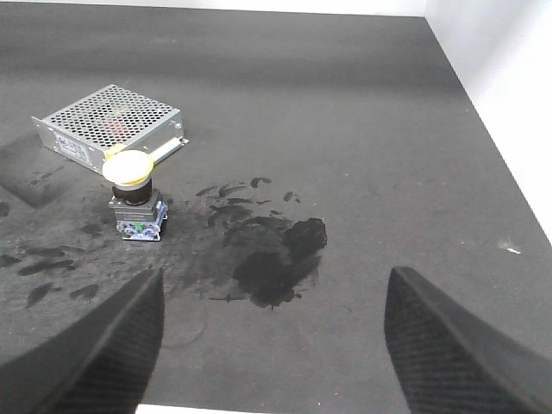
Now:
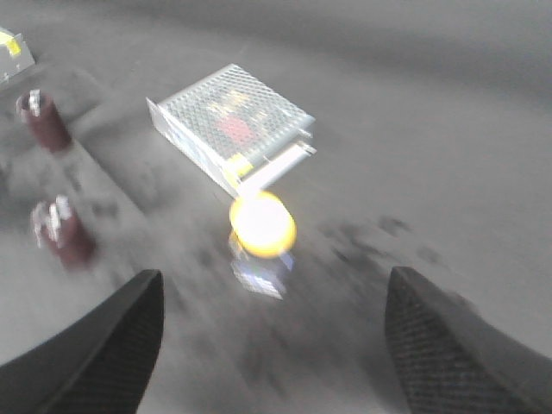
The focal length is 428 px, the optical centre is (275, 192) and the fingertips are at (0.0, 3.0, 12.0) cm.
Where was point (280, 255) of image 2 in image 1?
[154, 203]
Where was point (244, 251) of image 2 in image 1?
[118, 198]
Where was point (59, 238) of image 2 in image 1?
out of view
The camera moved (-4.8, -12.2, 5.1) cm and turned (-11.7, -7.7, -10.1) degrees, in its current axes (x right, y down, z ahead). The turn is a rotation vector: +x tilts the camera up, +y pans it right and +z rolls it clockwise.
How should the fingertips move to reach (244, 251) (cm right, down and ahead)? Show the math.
Same point in image 1: (118, 198)
Lens distortion: small
With the camera's turn undone = (118, 198) rotated by (11.7, 7.7, 10.1) degrees = (187, 89)
Disparity in y = 89 − 251 = -162 px
Pixels from centre = 89 − 192 = -103 px
Depth = (focal length × move down − pixels from centre × move ahead) ÷ disparity = (428 × (-12.2) − (-103) × 5.1) ÷ (-162) = (-5221.6 − (-525.3)) ÷ (-162) = -4696.3 ÷ (-162) = 29.0 cm
Right of the camera = (x − centre x) × depth ÷ focal length = (244 − 275) × 29.0 ÷ 428 = -2.1 cm
Down from the camera = (y − centre y) × depth ÷ focal length = (251 − 192) × 29.0 ÷ 428 = 4.0 cm
From the fingertips = (right, down, depth) − fingertips = (-2.1, 4.0, 29.0) − (0.0, 3.0, 12.0) = (-2.1, 1.0, 17.0) cm
Would closing now pinch that exact spot? no
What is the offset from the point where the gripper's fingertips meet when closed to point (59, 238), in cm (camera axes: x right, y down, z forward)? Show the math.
Same point in image 1: out of view, so can't triangulate
Depth by eye ≈ 30.4 cm
Right of the camera ≈ -15.2 cm
Down from the camera ≈ 3.2 cm
From the fingertips = (right, down, depth) − fingertips = (-15.2, 3.2, 30.4) − (0.0, 3.0, 12.0) = (-15.2, 0.2, 18.4) cm
Would closing now pinch that exact spot? no
